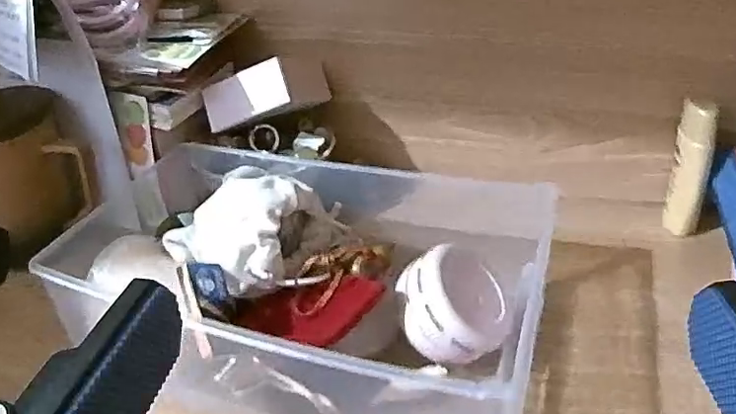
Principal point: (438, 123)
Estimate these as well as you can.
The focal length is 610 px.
In the camera's frame, with x right, y down, z forward, what is the (x, y, z) position of the cream bottle in centimetres?
Answer:
(17.0, 3.2, 37.1)
